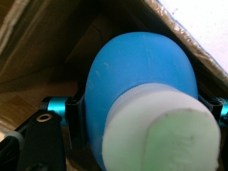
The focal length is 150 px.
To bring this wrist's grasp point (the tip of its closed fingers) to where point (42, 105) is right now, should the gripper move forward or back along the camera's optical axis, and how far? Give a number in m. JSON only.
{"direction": "back", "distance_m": 0.026}

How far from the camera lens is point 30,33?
0.093 m

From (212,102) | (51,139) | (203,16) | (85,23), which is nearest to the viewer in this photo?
(51,139)

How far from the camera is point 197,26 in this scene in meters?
0.217

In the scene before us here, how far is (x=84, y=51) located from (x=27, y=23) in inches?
5.81

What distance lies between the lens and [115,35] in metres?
0.222

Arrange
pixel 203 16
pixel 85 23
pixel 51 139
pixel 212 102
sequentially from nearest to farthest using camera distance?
1. pixel 51 139
2. pixel 212 102
3. pixel 85 23
4. pixel 203 16

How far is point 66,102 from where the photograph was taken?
86 millimetres

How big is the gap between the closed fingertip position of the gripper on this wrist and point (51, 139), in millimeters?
66

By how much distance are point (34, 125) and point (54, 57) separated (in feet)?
0.382

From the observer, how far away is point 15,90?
0.363ft

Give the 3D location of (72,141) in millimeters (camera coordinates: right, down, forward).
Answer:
(-23, 32, 88)

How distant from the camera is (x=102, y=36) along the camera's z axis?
224 mm

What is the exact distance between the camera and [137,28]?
216 millimetres

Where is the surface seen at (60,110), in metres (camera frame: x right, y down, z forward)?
(-0.029, 0.013, 0.086)

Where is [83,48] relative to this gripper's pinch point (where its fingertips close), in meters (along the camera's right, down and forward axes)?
(-0.061, -0.060, 0.117)

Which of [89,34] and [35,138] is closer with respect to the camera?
[35,138]

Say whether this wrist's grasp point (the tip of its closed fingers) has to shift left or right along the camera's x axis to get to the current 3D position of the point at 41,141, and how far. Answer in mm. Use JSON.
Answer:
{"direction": "left", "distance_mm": 45}

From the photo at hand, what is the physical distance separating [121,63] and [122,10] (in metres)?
0.155

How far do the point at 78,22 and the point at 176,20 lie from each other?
0.461 feet

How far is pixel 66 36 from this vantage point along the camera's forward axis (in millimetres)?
160

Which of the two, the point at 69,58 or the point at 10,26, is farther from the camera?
the point at 69,58

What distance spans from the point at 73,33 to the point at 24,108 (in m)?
0.113

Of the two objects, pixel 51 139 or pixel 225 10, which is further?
pixel 225 10

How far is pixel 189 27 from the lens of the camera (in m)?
0.218

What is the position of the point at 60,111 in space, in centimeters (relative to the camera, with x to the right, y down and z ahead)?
(-2.9, 1.4, 8.6)

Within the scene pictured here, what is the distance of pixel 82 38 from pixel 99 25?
31mm
